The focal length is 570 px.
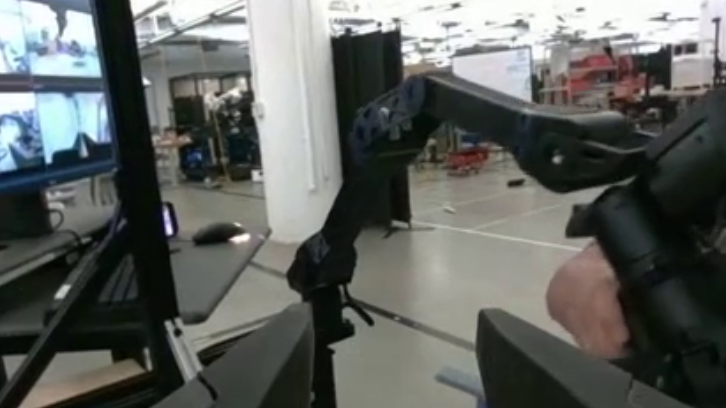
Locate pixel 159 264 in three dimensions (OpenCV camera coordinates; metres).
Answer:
(-0.237, 0.070, 0.656)

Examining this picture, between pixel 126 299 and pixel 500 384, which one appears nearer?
pixel 500 384

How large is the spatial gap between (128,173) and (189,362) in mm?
229

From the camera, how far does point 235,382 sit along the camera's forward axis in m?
0.072

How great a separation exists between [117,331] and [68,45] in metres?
0.568

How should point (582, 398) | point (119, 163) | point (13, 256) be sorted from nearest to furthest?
point (582, 398), point (119, 163), point (13, 256)

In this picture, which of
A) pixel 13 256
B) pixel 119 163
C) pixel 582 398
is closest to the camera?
pixel 582 398

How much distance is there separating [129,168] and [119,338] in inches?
9.99

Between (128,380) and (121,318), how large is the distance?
0.085 meters

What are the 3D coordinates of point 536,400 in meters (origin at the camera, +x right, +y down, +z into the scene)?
(0.024, 0.028, 0.080)

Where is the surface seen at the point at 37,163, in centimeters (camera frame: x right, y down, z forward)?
(-55.2, -6.9, 95.0)

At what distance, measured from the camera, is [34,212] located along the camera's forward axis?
0.987 m

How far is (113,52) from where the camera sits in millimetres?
584

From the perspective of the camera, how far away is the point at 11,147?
89.5cm

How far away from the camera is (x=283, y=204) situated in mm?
3779

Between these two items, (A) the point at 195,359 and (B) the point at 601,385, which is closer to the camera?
(B) the point at 601,385

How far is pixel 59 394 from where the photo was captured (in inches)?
26.11

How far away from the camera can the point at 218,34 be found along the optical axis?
479.7 cm

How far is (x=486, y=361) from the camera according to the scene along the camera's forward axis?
0.101 meters

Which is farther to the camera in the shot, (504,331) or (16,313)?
(16,313)

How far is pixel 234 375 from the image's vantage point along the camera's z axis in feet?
0.243

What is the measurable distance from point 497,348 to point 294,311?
0.036 m

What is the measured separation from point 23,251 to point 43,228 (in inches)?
4.54
